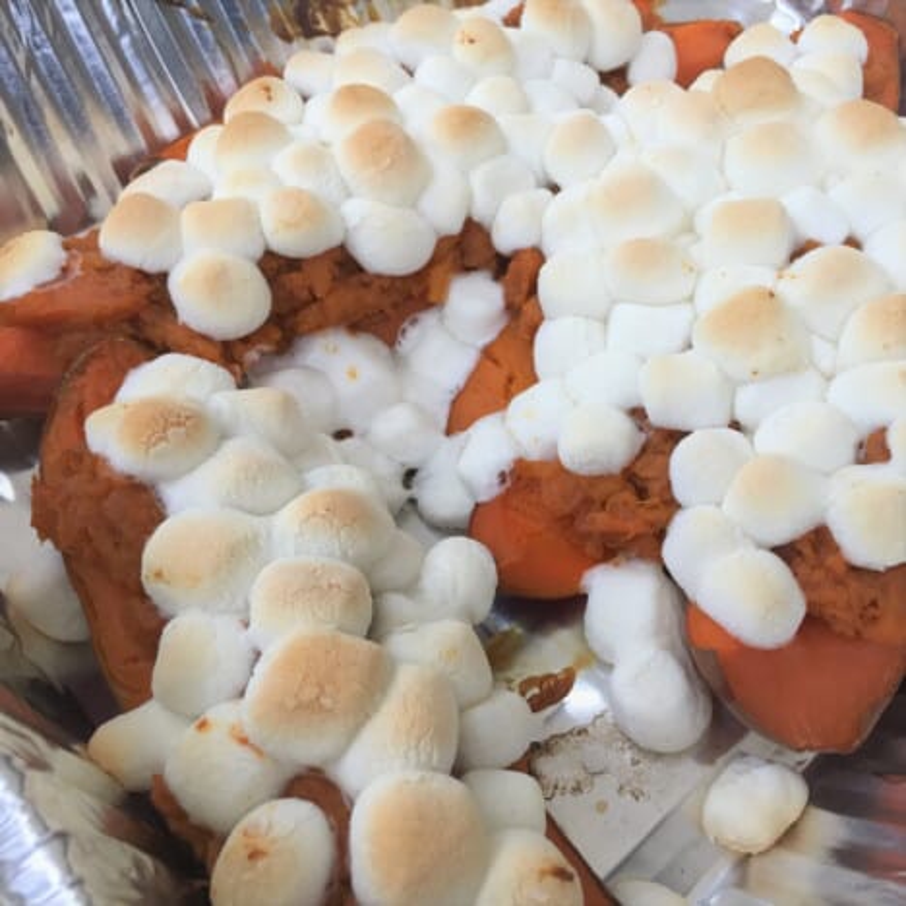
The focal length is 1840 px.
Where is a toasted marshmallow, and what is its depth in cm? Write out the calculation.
Position in the image: (314, 694)
Edge pixels: (256, 742), (378, 645)
Apparent size = √((378 − 256)² + (742 − 645)²) = 156 px
True size ≈ 1.9 cm
Distance = focal length × true size / apparent size = 1840 × 1.9 / 156 = 22.4 cm
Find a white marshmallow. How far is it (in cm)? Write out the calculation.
Position in the image: (446, 657)
Edge pixels: (397, 630), (492, 684)
Apparent size = √((492 − 397)² + (684 − 630)²) = 109 px
True size ≈ 1.4 cm
Distance = focal length × true size / apparent size = 1840 × 1.4 / 109 = 23.6 cm
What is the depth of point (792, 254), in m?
0.288
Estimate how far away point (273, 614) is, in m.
0.239
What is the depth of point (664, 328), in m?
0.278
